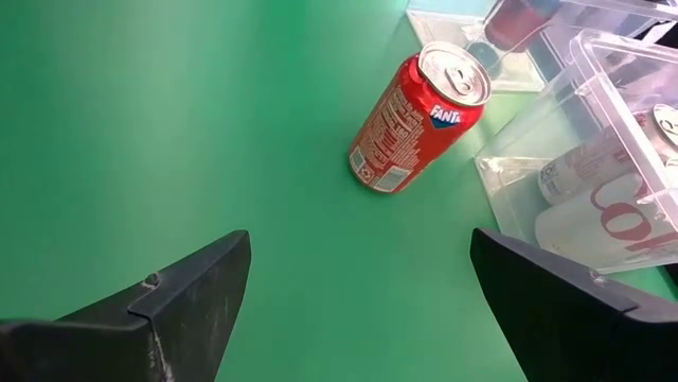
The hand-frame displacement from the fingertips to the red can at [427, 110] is 0.047 m to the right, 0.027 m up and 0.129 m forward.
